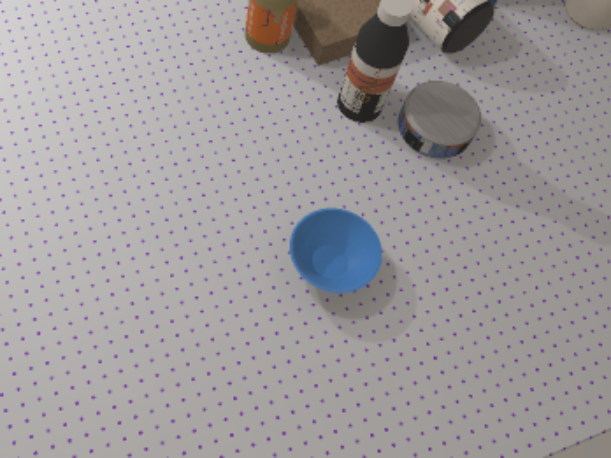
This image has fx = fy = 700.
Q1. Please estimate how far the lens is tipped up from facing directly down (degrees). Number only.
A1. 29

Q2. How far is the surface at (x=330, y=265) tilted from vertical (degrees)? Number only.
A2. 90

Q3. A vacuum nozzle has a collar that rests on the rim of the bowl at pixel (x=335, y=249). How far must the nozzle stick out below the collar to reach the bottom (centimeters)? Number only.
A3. 2.8

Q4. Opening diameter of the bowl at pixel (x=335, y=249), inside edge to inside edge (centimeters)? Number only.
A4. 8.6

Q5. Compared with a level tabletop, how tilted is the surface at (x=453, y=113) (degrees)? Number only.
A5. 0

